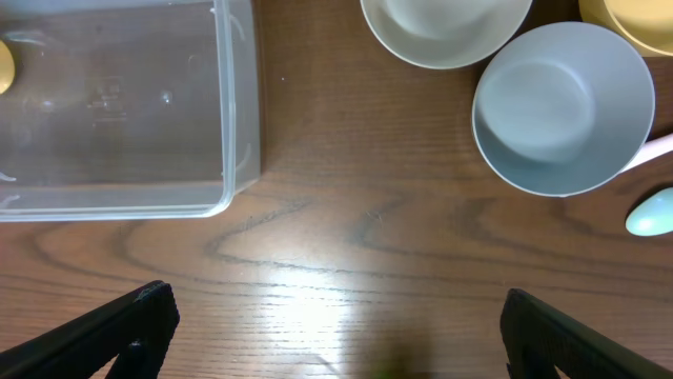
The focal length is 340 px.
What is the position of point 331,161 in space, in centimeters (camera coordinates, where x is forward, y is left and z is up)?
(30.3, 0.2, 2.3)

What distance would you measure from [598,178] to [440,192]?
113 millimetres

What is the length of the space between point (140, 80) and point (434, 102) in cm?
26.3

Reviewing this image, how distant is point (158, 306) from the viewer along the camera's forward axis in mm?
89

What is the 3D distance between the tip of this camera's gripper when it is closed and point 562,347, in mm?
53

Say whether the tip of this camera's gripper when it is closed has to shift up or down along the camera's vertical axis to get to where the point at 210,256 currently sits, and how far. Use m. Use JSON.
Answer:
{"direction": "down", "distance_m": 0.030}

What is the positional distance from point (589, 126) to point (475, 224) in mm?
119

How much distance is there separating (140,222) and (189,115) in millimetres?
116

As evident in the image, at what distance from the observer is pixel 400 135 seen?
0.294 meters

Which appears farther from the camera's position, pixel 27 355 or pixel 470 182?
pixel 470 182

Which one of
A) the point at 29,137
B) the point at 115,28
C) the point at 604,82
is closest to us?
the point at 604,82

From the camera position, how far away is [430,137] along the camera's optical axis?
0.292 m

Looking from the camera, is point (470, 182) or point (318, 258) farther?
point (318, 258)

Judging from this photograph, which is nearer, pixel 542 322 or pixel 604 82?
pixel 542 322

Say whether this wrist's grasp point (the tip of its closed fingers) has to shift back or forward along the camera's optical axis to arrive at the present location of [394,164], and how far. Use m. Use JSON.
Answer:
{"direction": "forward", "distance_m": 0.203}

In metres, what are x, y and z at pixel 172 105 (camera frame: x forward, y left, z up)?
(0.307, 0.145, 0.074)

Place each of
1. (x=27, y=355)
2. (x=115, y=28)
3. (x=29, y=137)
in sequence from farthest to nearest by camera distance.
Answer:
(x=29, y=137) > (x=115, y=28) > (x=27, y=355)

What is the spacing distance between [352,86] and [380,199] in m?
0.100

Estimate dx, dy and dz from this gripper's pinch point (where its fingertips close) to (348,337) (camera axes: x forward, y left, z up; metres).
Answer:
(0.228, -0.015, -0.107)

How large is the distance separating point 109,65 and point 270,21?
154 millimetres

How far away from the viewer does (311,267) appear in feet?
1.041

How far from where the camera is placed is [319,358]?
32.9cm

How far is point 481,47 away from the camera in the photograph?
0.253 meters

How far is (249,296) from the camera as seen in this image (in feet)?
1.073

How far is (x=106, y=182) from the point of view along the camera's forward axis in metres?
0.325

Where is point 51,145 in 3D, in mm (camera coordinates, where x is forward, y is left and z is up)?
(325, 272, 41)

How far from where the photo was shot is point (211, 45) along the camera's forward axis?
297 mm
